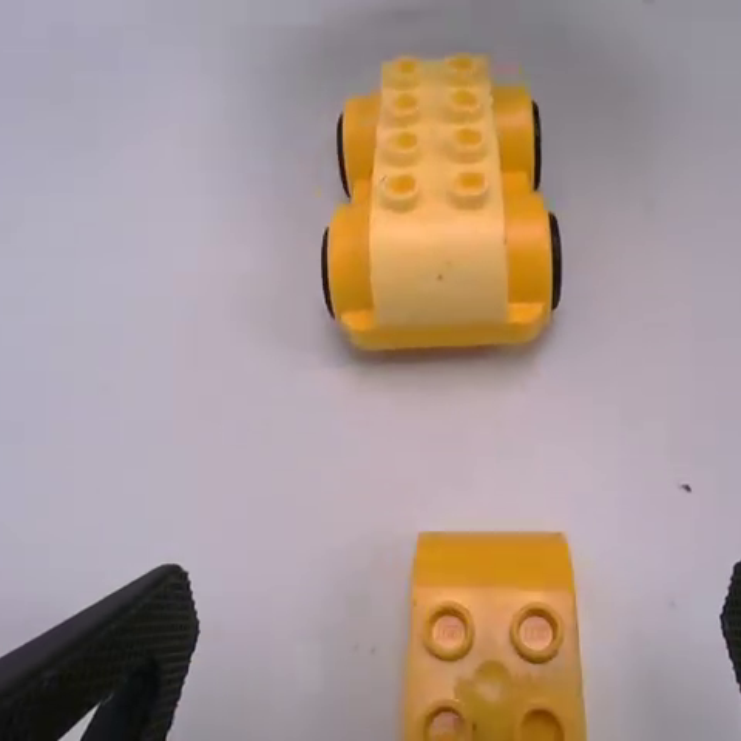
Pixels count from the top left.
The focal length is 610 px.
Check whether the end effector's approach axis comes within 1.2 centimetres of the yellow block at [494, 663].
no
